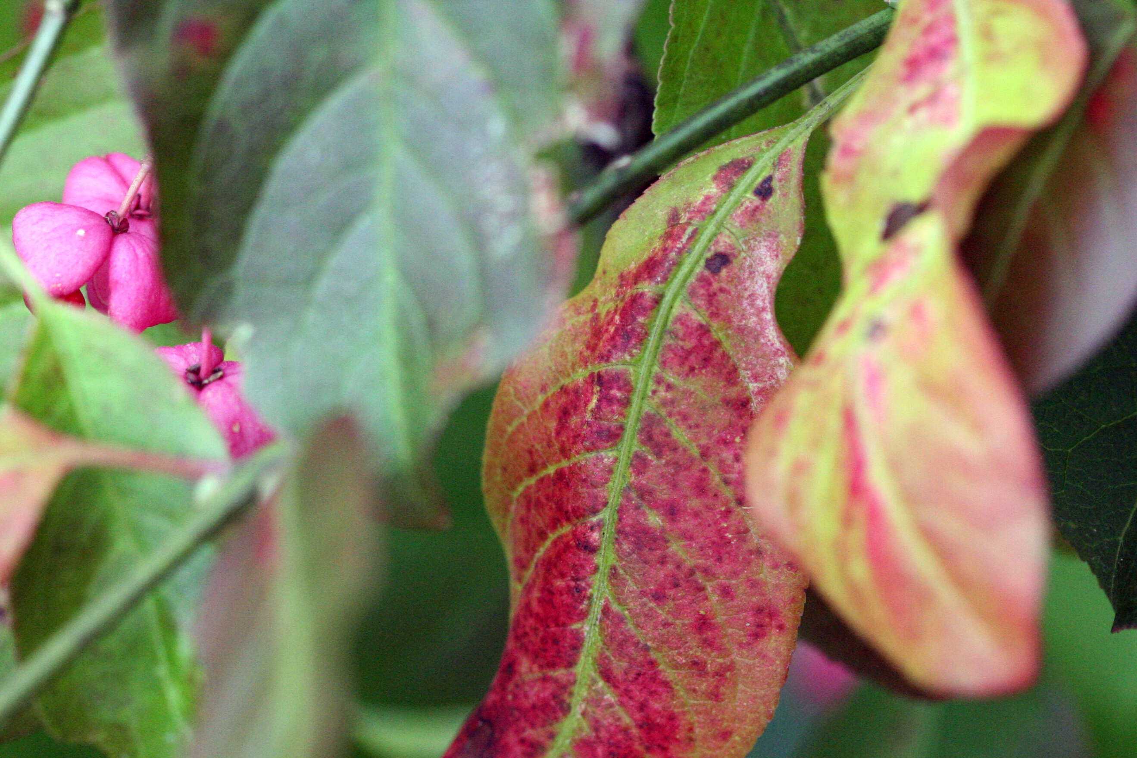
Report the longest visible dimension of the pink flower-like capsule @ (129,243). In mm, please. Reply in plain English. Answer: I'd say 16 mm.
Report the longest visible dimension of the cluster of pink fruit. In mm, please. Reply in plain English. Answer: I'd say 28 mm.
